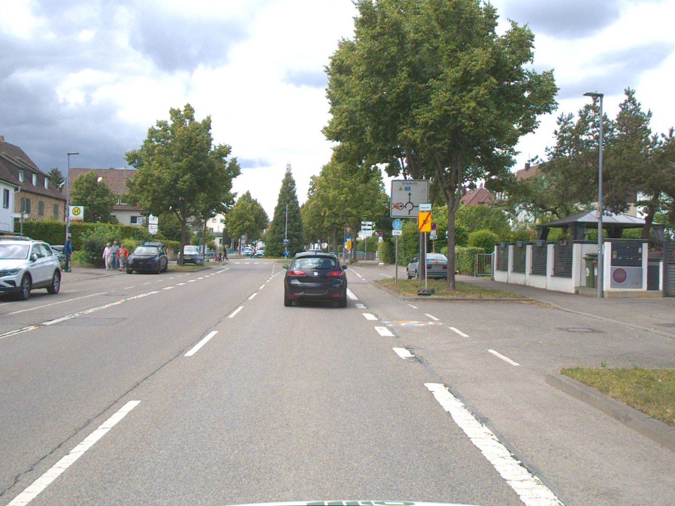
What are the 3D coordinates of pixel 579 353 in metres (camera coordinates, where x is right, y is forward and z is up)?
(3.75, 10.63, -1.48)

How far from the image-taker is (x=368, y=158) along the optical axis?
2900 cm

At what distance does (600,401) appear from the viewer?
6.88 metres

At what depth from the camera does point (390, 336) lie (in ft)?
40.3

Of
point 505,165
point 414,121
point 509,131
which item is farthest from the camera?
point 509,131

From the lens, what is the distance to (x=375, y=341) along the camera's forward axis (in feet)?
38.0

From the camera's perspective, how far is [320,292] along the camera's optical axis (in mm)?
17674

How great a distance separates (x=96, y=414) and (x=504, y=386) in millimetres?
4450

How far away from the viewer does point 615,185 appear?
68.1 ft

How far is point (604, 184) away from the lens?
71.0 feet

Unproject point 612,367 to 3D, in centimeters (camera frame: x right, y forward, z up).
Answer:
(341, 851, -135)

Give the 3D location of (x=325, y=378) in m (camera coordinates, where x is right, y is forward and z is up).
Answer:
(-0.15, 8.17, -1.43)

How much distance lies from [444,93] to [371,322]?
9.04 metres

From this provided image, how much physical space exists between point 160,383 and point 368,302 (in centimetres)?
1320

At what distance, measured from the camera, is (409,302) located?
2021cm

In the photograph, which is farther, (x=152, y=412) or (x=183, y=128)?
(x=183, y=128)

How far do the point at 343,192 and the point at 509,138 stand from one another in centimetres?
3878

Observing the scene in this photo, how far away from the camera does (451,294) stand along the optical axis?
2205 centimetres

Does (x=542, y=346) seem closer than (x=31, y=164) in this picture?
Yes

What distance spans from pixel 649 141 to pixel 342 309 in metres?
10.0

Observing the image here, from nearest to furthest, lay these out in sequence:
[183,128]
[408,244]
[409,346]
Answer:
[409,346]
[183,128]
[408,244]

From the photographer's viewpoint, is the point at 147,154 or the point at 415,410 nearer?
the point at 415,410

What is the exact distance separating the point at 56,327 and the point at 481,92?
1374 centimetres
